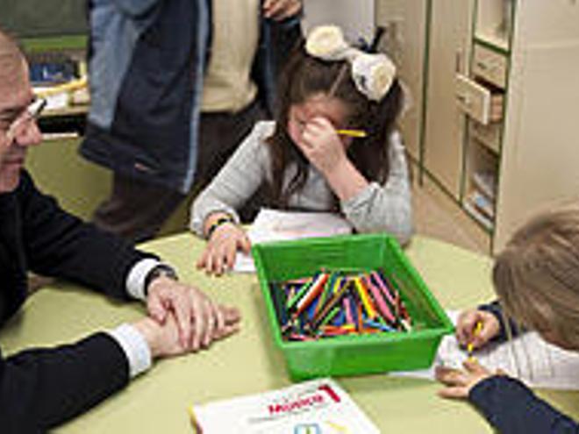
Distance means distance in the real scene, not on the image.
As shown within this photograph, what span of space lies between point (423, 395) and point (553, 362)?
0.24 metres

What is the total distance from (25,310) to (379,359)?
0.64 meters

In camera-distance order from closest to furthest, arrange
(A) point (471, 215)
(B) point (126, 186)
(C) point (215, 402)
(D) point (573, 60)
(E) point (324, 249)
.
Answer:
(C) point (215, 402) → (E) point (324, 249) → (B) point (126, 186) → (D) point (573, 60) → (A) point (471, 215)

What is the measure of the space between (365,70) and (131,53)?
78 cm

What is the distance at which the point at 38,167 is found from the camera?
2.62 metres

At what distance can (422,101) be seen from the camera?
3.77 m

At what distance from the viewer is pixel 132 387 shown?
1116 mm

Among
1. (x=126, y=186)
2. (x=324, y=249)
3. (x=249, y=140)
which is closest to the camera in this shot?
(x=324, y=249)

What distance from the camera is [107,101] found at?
2.07m

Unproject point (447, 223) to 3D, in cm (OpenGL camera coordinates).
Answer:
(73, -3, -348)

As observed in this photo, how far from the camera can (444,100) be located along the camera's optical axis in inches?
138

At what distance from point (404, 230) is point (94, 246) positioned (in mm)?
620

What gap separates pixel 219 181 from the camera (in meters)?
1.74

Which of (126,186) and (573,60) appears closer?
(126,186)

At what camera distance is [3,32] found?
1.13 m

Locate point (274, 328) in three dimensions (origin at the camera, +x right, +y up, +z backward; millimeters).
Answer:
(-23, -163, -1104)

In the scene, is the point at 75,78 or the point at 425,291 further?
the point at 75,78

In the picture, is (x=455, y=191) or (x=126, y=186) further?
(x=455, y=191)

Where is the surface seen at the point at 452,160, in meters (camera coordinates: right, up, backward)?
(0.75, 0.26, -3.51)

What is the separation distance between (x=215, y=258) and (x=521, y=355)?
0.60 m

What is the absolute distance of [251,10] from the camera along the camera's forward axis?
2.11 metres

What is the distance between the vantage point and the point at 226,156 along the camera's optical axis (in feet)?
7.31

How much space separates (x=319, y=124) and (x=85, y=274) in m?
0.56
